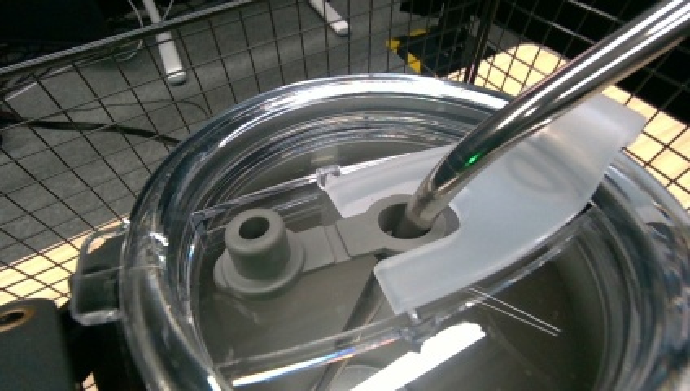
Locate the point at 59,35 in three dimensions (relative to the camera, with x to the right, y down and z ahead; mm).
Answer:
(-1113, -626, 1365)

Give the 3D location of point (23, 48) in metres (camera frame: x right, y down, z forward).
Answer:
(-1.370, -0.629, 1.498)

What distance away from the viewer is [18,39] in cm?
141.1

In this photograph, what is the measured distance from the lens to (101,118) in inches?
50.46

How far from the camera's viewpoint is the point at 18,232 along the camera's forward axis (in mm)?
1015

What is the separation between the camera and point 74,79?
4.671ft

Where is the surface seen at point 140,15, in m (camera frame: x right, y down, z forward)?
(-0.924, -0.814, 1.582)

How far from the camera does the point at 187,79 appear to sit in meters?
1.408

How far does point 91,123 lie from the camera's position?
126.8 centimetres

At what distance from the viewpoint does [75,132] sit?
4.083 feet

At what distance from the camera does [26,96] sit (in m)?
1.356

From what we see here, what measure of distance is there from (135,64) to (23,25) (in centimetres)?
38.9

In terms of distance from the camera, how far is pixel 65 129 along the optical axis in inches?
48.99
